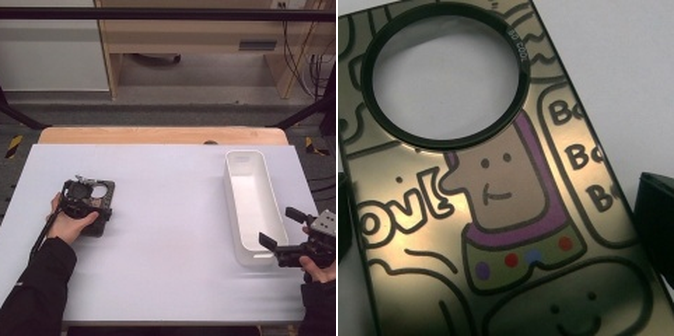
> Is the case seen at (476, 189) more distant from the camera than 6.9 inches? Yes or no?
No.
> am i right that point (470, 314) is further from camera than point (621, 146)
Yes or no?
No.
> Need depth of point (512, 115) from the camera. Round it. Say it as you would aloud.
Four inches.
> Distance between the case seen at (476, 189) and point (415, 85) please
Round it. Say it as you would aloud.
Two inches.
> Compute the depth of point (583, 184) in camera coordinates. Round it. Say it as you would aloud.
Three inches.
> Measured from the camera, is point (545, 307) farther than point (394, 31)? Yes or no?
No.
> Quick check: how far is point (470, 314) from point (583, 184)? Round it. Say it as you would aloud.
Two inches.
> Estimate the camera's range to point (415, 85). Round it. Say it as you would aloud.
Four inches.
